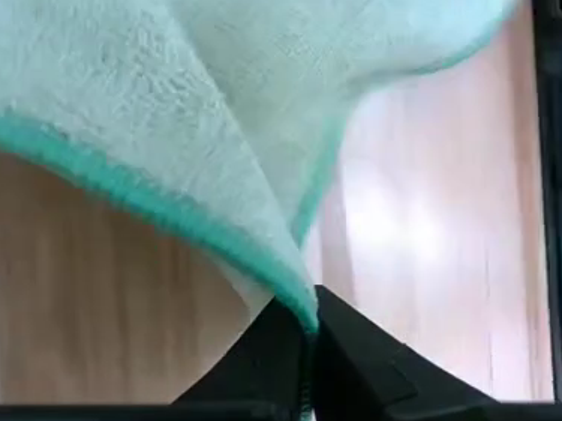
the depth at point (122, 110) (cm)? Number only. 10.3
the depth at point (137, 319) (cm)? Number only. 11.4
the depth at point (50, 27) (cm)? Number only. 9.9
the depth at point (313, 174) (cm)? Number only. 14.2
the depth at point (540, 203) (cm)? Number only. 23.9
the depth at point (436, 342) (cm)? Number only. 18.6
If you stretched a string from point (436, 342) straight to point (122, 110), how long would it be (cm)? Number only. 14.4
Can you tell if point (198, 252) is more than 30cm away from the camera? Return a boolean. false
